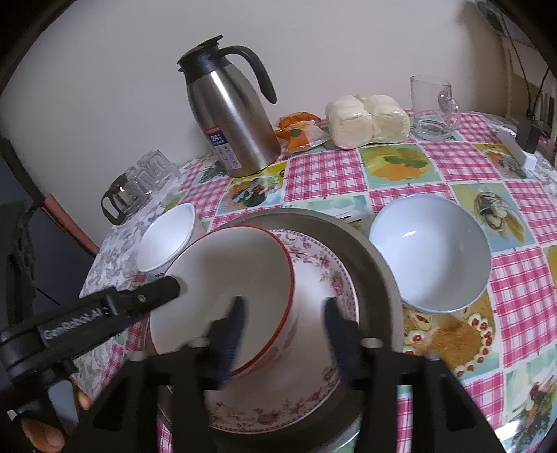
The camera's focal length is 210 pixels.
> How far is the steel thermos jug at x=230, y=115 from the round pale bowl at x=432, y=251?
Approximately 352mm.
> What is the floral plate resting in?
The floral plate is resting in a large grey metal pan.
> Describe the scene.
A table with a patterned, pink-checked cloth holds a metal pan containing a floral plate and a red-rimmed bowl, with more white bowls nearby. A steel jug, a clear glass mug and some packaged items stand towards the back, in front of a pale wall. Dark gripper parts reach in from the left and the bottom.
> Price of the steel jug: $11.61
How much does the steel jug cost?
The steel jug costs $11.61.
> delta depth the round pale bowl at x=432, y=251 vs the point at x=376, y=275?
by 32mm
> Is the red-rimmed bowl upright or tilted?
The red-rimmed bowl is tilted onto its side.
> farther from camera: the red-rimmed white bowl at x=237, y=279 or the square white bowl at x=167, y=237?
That would be the square white bowl.
